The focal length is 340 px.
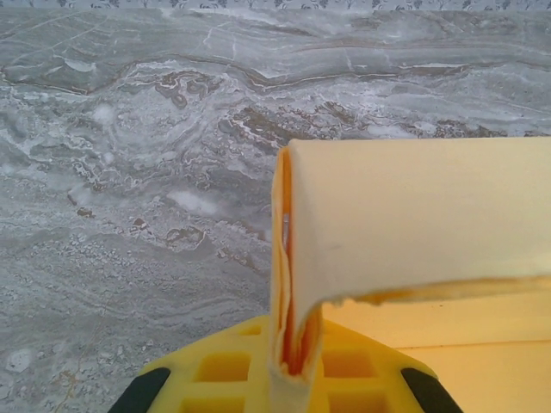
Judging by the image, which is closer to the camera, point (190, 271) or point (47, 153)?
point (190, 271)

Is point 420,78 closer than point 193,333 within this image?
No

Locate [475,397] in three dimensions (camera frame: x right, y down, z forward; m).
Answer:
(0.080, 0.077, 0.136)

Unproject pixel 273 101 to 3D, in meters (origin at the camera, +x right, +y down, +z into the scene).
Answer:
(-0.005, -0.086, 0.273)

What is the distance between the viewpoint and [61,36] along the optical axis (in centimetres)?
30.9

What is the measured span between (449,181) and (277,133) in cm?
19.4

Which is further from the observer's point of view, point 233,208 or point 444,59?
point 444,59

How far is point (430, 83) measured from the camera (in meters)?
0.300

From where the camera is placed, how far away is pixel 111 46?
12.03 inches

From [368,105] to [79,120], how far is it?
22.4 cm

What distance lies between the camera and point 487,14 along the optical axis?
1.269 feet

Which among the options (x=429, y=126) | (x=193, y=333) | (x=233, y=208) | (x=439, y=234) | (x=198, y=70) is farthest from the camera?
(x=198, y=70)

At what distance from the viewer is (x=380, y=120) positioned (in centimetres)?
26.8

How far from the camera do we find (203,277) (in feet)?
0.604

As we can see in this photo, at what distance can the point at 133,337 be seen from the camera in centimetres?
16.4

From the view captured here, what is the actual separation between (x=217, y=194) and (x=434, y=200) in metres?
0.168

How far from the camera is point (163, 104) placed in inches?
10.35

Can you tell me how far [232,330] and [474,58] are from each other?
0.367 metres

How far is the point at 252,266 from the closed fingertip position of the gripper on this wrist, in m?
0.098

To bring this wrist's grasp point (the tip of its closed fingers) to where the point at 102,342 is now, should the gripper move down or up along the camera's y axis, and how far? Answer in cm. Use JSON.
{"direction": "down", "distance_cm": 3.0}

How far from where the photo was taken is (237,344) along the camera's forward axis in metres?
0.072

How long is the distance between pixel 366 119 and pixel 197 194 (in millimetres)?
145

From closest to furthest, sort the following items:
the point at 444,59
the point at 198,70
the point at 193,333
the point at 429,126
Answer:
the point at 193,333 → the point at 429,126 → the point at 198,70 → the point at 444,59

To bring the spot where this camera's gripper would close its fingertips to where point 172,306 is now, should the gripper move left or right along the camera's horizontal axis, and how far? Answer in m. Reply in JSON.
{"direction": "left", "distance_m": 0.057}

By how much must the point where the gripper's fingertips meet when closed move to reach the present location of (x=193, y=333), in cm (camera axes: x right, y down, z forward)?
(-4.4, 2.8, 7.4)

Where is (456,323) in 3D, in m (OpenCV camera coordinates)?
(0.068, 0.045, 0.129)

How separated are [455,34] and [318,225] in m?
0.391
